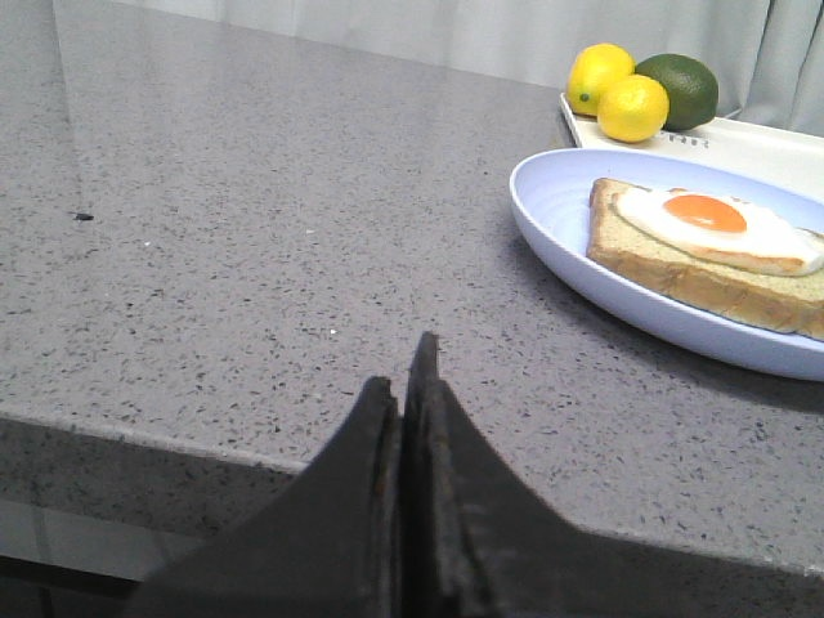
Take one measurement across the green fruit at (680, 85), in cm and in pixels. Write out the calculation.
True size ≈ 7.6 cm
Endpoints: (665, 54), (700, 124)
Apparent size = sqrt((700 - 665)^2 + (124 - 54)^2) = 78 px
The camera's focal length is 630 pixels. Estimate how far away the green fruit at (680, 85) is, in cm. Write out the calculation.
Distance from the camera = focal length * true size / apparent size = 630 * 7.6 / 78 = 61.4 cm
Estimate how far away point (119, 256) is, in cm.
26.8
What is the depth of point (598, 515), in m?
0.187
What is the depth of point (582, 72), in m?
0.603
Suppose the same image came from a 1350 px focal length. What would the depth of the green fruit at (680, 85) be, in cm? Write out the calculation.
Distance from the camera = focal length * true size / apparent size = 1350 * 7.6 / 78 = 131.5 cm
